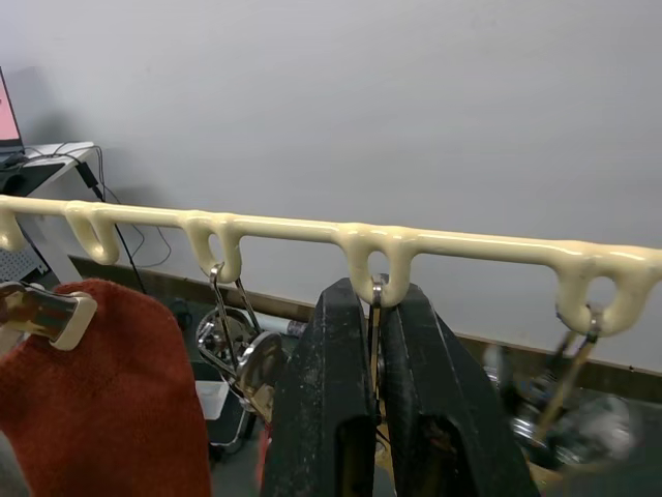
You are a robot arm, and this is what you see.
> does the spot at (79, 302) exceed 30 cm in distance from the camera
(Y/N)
N
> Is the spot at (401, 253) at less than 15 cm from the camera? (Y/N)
Y
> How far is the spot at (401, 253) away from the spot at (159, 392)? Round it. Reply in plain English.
The distance separating the spot at (401, 253) and the spot at (159, 392) is roughly 11 cm.
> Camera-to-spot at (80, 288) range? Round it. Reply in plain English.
From the lens, the spot at (80, 288) is about 14 cm away.
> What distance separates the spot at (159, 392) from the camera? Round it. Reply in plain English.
From the viewpoint of this photo, the spot at (159, 392) is 15 cm away.
